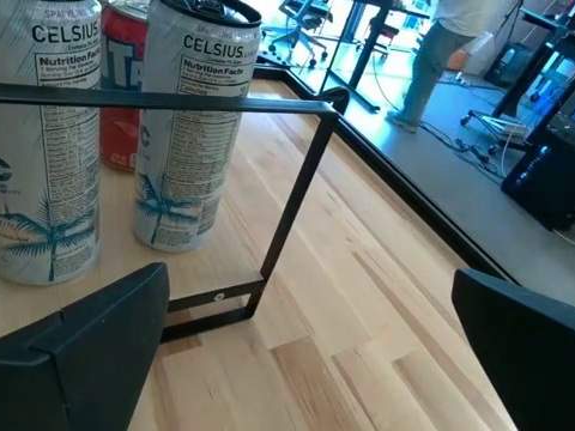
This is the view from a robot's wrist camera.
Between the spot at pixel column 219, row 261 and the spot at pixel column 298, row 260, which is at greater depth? spot at pixel column 298, row 260
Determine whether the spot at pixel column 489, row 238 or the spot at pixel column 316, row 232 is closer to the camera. spot at pixel column 316, row 232
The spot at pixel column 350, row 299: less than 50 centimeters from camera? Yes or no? yes
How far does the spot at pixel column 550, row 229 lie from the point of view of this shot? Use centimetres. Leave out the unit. 262.2
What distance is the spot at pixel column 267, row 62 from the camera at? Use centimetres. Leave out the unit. 72.5
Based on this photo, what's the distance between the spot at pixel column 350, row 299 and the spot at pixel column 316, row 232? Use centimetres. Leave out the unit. 8.7
